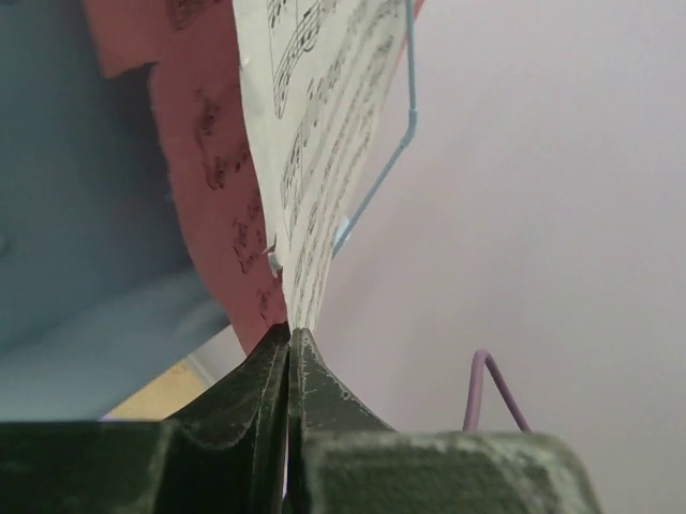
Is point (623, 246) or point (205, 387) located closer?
point (623, 246)

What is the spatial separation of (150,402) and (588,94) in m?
0.672

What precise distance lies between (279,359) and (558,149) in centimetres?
46.0

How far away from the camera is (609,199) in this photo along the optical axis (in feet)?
1.534

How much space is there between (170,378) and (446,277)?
456mm

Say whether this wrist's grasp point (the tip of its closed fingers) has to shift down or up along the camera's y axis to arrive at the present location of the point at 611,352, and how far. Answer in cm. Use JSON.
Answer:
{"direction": "down", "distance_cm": 7.3}

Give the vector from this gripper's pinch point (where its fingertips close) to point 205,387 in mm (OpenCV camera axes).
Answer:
(-208, 187, 590)

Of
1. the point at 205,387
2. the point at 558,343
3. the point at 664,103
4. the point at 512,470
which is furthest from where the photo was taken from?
the point at 205,387

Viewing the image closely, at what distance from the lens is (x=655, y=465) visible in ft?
1.585

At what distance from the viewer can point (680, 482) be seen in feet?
1.557

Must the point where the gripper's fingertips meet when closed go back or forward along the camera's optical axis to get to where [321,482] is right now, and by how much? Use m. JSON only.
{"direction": "back", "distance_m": 0.117}

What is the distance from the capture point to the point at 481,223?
0.535 m

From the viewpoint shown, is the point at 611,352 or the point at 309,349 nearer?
the point at 309,349

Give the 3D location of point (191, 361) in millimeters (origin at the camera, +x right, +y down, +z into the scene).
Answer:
(-259, 178, 770)

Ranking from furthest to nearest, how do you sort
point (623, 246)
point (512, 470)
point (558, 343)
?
point (558, 343) → point (623, 246) → point (512, 470)

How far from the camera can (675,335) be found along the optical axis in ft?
1.503

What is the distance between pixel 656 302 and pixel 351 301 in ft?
1.129

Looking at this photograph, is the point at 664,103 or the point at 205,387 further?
the point at 205,387

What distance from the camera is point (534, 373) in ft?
1.743

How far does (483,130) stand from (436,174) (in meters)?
0.071

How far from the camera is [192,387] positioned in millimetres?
725

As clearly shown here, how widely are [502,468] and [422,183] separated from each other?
54.8cm

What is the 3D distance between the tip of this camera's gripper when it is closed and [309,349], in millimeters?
31

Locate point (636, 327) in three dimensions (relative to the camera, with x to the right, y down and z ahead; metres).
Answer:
(0.290, 0.070, 0.473)

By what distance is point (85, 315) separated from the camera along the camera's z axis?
0.510 feet

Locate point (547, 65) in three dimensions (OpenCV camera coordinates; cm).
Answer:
(20.4, -19.2, 47.5)

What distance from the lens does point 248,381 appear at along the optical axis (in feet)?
0.307
